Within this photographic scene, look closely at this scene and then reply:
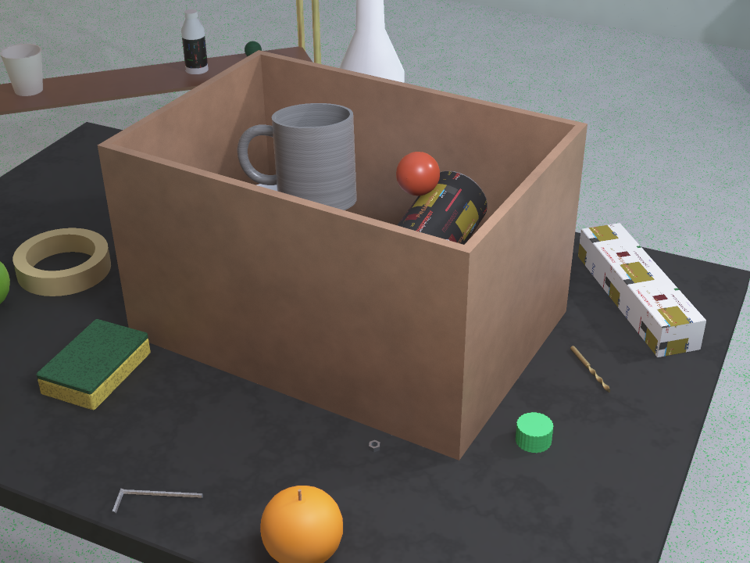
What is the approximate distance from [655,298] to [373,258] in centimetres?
35.8

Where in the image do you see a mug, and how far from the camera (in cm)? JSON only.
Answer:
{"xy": [308, 153], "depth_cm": 97.0}

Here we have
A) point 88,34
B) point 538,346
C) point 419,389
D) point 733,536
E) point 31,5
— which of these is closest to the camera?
point 419,389

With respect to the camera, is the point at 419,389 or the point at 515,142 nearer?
the point at 419,389

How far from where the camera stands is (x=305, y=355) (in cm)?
98.9

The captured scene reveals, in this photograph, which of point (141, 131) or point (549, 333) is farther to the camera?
point (549, 333)

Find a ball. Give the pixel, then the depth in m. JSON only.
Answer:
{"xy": [418, 173], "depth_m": 1.022}

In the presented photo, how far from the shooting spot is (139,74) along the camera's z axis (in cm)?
257.8

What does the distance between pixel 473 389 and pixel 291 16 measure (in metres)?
2.91

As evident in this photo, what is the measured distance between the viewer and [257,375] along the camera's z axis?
1040 millimetres

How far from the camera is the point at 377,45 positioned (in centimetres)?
116.9

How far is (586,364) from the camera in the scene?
1060mm

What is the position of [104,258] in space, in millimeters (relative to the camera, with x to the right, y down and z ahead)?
(-302, -26, 1194)

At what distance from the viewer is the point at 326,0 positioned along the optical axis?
3771 mm

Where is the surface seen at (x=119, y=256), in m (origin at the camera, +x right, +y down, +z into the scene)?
(-0.252, -0.024, 1.056)

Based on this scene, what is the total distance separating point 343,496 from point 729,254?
1704 mm

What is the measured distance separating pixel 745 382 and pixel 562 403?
44.73 inches

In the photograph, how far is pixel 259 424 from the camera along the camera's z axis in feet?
3.27

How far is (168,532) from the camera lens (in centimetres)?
88.9
